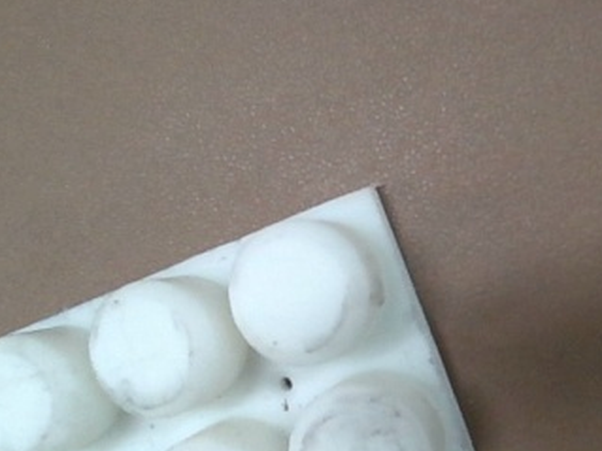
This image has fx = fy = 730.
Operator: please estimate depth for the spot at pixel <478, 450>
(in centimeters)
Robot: 14.1 cm
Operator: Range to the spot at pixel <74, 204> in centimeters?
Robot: 17.5 cm
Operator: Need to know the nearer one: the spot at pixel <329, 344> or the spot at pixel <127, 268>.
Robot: the spot at pixel <329, 344>
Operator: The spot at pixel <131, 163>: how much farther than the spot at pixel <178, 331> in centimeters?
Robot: 2.2 cm
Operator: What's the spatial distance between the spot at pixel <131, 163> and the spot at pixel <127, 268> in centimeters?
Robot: 2.4 cm
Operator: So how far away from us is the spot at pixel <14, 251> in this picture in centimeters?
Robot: 18.0 cm
